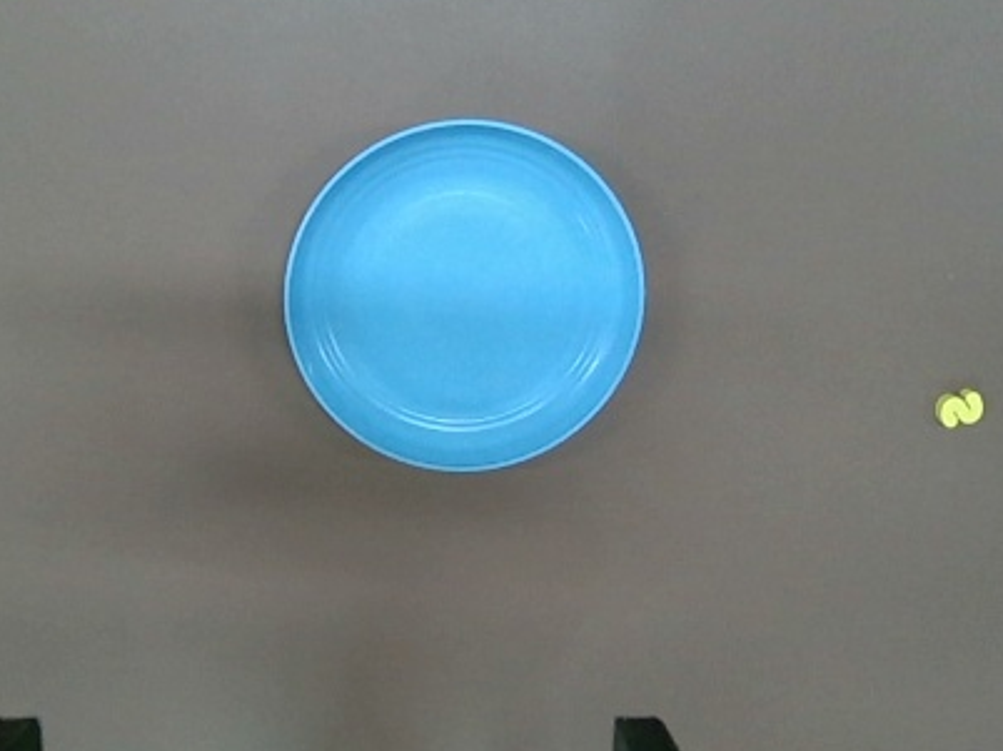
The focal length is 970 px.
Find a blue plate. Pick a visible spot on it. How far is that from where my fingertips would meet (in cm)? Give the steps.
Where the fingertips would meet: pixel (331, 738), depth ≈ 16.4 cm
Blue plate: pixel (465, 280), depth ≈ 54.5 cm
Ahead = object depth - fingertip depth = 54.5 - 16.4 = 38.1 cm
Right of the fingertips ≈ 5.2 cm
Down from the fingertips ≈ -11.4 cm
Distance = √(ahead² + right² + down²) = √(38.1² + 5.2² + (-11.4)²) = 40.1 cm
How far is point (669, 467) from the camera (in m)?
0.584
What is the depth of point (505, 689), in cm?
63.0
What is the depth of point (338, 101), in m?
0.521
